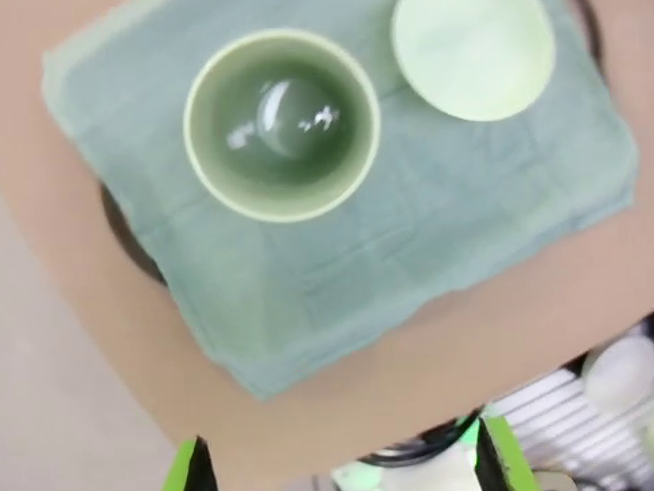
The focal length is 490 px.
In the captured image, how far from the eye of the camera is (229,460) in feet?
1.522

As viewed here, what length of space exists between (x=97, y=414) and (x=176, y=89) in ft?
3.377

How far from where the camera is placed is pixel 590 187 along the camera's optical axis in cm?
36.0

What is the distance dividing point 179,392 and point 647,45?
549 millimetres

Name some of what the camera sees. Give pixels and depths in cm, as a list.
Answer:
- mat (485, 198): 38.1 cm
- tumbler (280, 125): 36.7 cm
- bowl (474, 38): 30.6 cm

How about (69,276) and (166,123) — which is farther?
(69,276)

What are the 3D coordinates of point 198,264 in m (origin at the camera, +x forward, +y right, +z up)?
(0.391, -0.105, -0.015)

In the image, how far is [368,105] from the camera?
0.216 m

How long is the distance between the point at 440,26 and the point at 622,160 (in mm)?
191

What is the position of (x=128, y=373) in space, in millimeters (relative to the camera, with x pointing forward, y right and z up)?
(433, -191, -122)

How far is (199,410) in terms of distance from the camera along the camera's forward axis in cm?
44.6

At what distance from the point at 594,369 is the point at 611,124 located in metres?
0.328

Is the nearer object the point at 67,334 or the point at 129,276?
the point at 129,276

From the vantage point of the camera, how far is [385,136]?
1.216ft

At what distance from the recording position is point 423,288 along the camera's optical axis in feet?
1.244

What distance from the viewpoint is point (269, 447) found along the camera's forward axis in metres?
0.459

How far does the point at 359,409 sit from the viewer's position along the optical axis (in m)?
0.447

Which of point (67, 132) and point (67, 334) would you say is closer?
point (67, 132)
